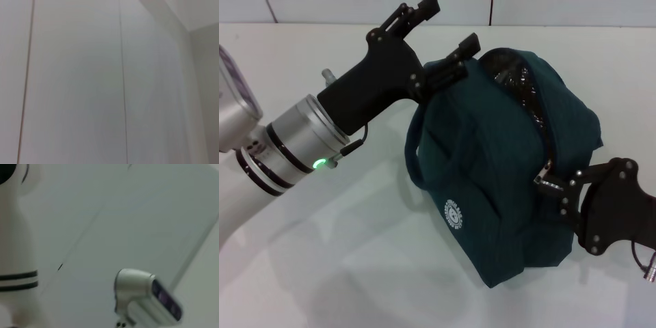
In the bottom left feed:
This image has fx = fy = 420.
**Please tell me the depth of the spot at (190,187) as seen from the camera. Tell me briefly.**
The depth is 1.45 meters.

**Looking at this photo, what's the depth of the spot at (184,217)? Tell me briefly.**
The camera is 1.43 meters from the spot at (184,217).

**What distance separates the spot at (217,201) from the camera? Tell me briefly.**
It's roughly 1.46 meters from the lens.

**Distance of the spot at (61,290) from camera < 3.2 meters? True or false?**
True.

**Distance from the spot at (184,217) to the spot at (99,234)? Tell me briefly.**
Best guess: 0.30 meters.

**What is the depth value of the spot at (172,283)? Tell me briefly.**
I'd say 1.42 meters.

**what depth is the spot at (74,285) at
Tell me briefly.**
The depth is 1.35 meters.

**What depth would a depth sensor at the camera report for the spot at (99,234)? Tell me briefly.**
It's 1.38 meters away.

